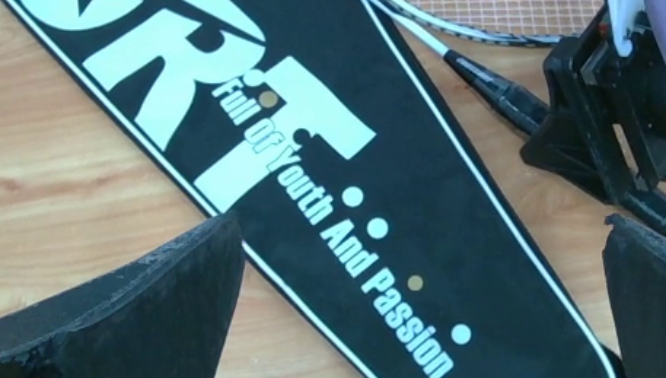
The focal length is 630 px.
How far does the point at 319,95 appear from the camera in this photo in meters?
0.408

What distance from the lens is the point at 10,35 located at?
1.514 feet

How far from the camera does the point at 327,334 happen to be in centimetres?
36.3

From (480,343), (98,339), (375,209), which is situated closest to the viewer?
(98,339)

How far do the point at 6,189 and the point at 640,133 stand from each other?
1.245 ft

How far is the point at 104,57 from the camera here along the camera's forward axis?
17.03 inches

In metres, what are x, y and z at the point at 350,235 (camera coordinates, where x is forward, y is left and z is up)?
(0.374, -0.012, -0.027)

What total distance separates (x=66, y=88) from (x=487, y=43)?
287 millimetres

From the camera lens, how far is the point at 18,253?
1.362 feet

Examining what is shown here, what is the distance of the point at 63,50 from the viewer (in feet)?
1.433

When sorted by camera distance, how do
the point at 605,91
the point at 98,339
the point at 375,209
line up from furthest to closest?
the point at 375,209, the point at 605,91, the point at 98,339

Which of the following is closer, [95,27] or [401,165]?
[401,165]

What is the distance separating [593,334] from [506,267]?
62 mm

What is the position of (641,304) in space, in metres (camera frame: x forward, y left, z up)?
(0.119, -0.062, -0.023)

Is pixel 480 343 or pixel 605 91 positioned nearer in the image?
pixel 605 91

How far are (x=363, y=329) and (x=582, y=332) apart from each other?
0.123 meters

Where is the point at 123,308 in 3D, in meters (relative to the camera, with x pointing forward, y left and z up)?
(0.099, 0.030, -0.017)

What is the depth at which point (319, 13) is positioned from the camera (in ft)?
1.413

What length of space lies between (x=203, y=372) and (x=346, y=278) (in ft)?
0.792

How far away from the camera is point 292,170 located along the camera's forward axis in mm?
391

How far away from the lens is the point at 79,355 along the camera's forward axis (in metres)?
0.087

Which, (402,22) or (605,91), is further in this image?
(402,22)

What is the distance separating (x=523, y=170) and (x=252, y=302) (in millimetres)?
189
